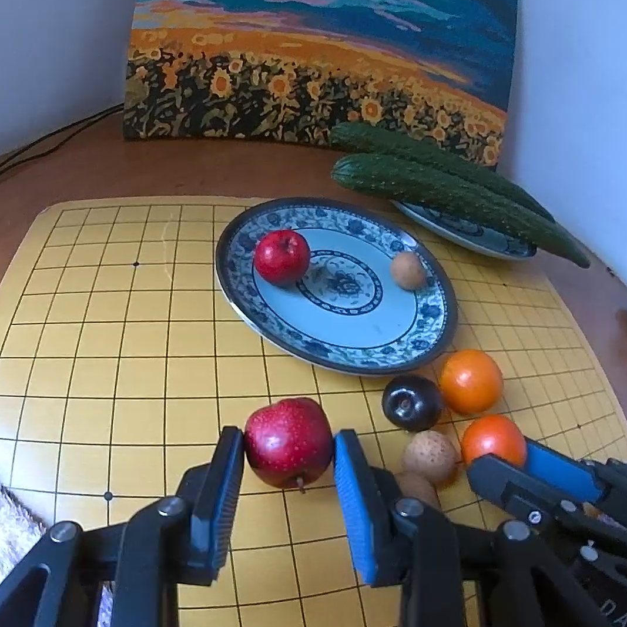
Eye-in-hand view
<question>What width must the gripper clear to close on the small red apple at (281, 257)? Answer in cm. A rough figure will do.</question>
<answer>3 cm</answer>
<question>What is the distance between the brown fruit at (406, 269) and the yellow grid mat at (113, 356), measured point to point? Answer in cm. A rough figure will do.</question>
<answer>17 cm</answer>
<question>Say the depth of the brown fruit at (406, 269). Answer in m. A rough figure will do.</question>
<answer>0.21 m</answer>
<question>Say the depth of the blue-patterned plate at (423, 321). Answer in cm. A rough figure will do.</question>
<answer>20 cm</answer>
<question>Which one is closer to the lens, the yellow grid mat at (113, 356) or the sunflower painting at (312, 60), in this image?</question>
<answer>the yellow grid mat</answer>
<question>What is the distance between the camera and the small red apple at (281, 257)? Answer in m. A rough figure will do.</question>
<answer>0.18 m</answer>
